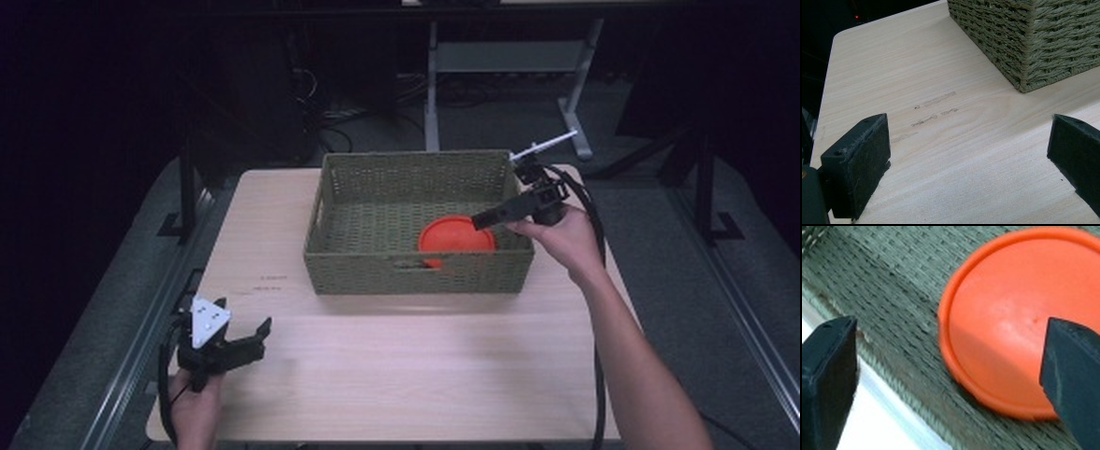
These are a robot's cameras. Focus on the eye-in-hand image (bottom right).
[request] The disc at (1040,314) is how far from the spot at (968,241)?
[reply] 105 millimeters.
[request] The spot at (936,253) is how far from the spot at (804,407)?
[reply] 268 millimeters.
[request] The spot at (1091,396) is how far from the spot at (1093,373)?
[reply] 6 millimeters.
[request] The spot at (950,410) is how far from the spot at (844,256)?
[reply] 212 millimeters.
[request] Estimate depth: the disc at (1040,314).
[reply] 250 millimeters.
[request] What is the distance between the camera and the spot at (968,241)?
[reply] 306 millimeters.
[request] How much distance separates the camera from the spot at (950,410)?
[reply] 252 millimeters.
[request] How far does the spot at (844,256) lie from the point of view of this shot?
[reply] 350 millimeters.
